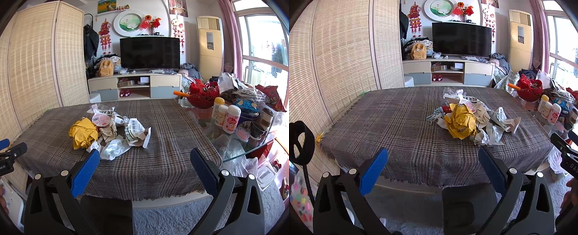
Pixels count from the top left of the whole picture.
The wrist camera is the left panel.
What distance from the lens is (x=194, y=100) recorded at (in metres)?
0.54

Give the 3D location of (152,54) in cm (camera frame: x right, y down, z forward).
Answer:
(14.5, -114.8, 173.1)

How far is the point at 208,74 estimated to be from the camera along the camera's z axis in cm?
158.9

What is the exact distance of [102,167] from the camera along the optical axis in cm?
25.4

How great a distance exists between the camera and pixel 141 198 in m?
0.30

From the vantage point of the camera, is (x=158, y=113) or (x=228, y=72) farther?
(x=228, y=72)

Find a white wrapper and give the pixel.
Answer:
[115,149]

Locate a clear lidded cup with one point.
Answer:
(101, 119)

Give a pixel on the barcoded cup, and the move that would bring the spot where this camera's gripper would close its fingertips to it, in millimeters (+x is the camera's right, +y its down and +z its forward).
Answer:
[134, 131], offset (-34, 4, 222)

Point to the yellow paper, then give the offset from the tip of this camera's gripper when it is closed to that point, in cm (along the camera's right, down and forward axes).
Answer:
[83,133], offset (-16.9, 0.4, 14.2)

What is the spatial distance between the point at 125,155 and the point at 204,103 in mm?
464

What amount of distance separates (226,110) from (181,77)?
1.37m

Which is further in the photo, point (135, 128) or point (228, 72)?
point (228, 72)

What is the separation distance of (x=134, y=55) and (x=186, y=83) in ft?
3.36

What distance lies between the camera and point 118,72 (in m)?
1.60

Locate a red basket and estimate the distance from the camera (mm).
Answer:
[203, 96], 488 mm

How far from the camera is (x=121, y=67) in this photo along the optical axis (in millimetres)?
1792

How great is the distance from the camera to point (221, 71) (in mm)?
1426

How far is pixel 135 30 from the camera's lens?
1622 mm

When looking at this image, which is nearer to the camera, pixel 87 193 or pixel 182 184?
pixel 182 184

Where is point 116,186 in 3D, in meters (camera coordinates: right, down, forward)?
(-0.075, 0.186, 0.259)

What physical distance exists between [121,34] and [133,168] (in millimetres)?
2269

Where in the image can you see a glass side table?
[234,155]
